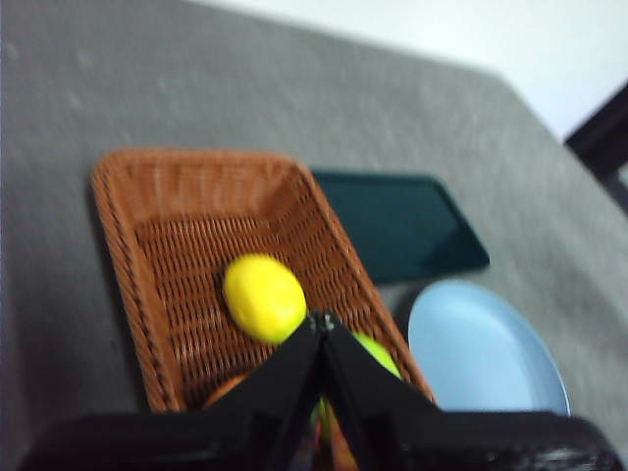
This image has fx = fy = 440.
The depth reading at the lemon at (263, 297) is 13 inches.
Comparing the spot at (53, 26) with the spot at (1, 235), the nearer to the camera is the spot at (1, 235).
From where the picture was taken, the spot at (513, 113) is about 39 inches away.
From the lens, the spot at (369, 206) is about 22 inches away.
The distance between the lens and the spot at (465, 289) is 20 inches.
